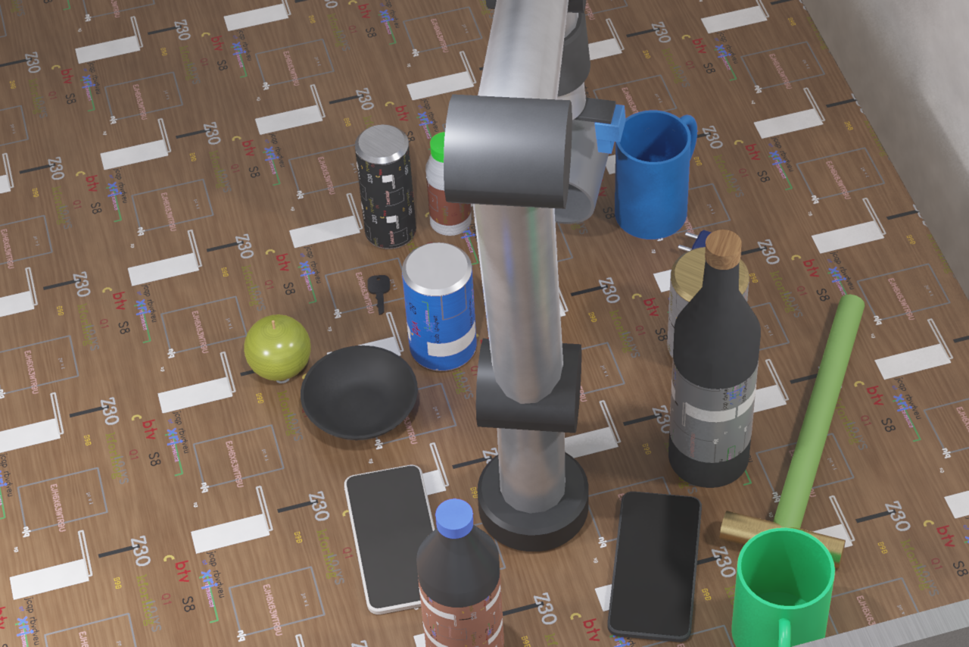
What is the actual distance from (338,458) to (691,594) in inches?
14.28

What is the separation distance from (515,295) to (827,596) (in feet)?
1.326

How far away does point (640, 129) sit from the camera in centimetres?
224.9

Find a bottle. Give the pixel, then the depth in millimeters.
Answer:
(459,582), 1831 millimeters

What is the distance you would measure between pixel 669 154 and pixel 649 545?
1.470 ft

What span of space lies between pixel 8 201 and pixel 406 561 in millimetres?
632

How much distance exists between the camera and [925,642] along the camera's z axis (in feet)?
4.945

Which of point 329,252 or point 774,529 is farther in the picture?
point 329,252

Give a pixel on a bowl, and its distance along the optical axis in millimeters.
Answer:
[359, 392], 2156 millimeters

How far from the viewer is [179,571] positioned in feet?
6.686

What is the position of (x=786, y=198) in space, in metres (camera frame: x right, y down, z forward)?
(0.312, -0.129, 2.303)

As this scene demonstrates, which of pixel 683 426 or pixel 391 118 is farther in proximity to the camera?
pixel 391 118

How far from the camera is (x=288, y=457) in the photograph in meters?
2.115

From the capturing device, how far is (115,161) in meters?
2.370

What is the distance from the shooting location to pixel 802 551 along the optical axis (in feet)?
6.354

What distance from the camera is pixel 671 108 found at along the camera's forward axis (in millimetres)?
2391

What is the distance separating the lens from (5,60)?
8.123 feet

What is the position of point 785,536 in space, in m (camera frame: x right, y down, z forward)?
(0.260, 0.184, 1.928)

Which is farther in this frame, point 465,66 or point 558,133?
point 465,66
